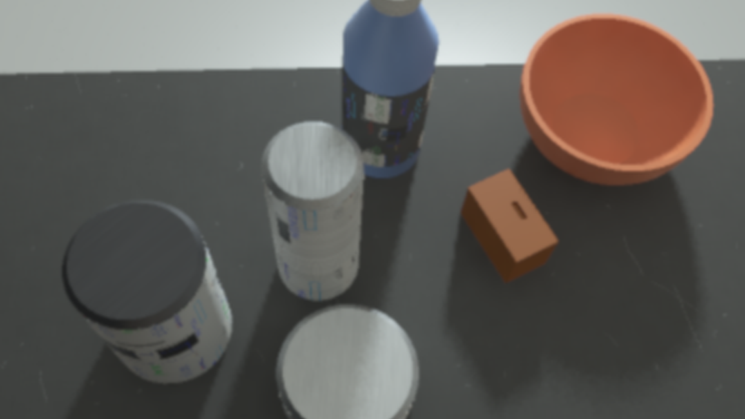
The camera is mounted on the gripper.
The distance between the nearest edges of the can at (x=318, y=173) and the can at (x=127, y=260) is 3.9 centimetres.
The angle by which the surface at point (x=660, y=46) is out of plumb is 7°.
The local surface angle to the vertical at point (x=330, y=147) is 90°.
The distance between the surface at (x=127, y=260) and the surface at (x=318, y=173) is 10.8 centimetres.
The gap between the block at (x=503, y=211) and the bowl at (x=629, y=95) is 2.9 centimetres.
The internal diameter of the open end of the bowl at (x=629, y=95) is 12.2 centimetres.
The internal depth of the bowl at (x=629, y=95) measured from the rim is 4.9 centimetres.
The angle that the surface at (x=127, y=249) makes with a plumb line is 90°.
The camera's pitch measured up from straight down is 28°.
